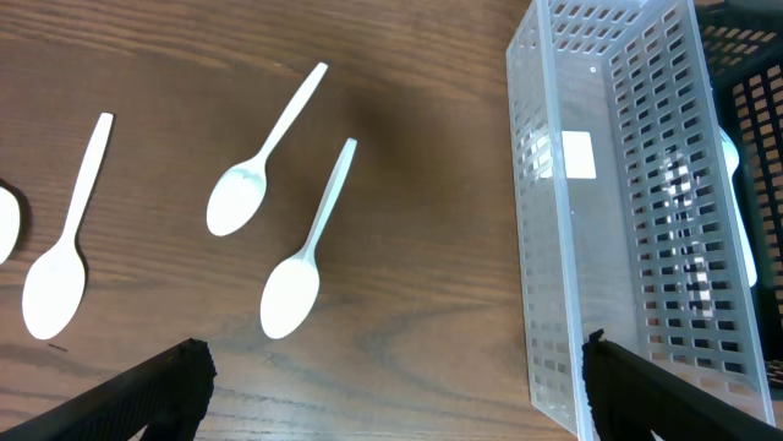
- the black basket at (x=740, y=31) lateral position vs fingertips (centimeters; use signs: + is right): 30.2
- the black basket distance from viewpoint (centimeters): 34.4
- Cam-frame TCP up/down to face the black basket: up
